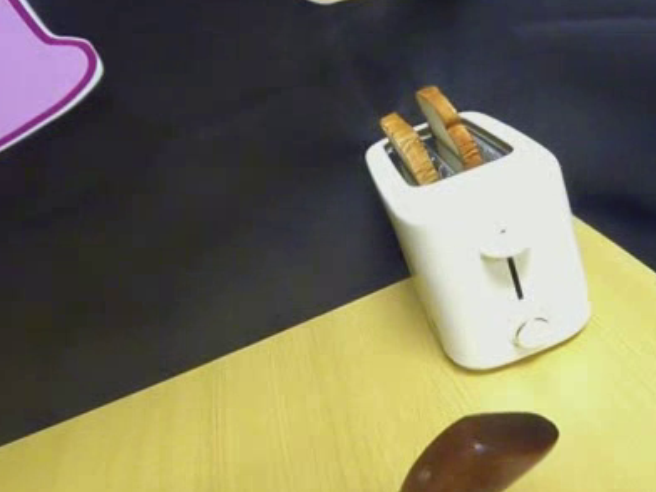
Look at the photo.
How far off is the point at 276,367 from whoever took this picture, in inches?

It's about 20.5 inches away.

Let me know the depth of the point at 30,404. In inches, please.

20.9 inches, roughly.

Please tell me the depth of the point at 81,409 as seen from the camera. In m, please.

It's roughly 0.563 metres from the lens.

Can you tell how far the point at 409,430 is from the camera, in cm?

Looks like 38.3 centimetres.

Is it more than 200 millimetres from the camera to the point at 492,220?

yes

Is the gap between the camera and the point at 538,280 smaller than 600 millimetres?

yes

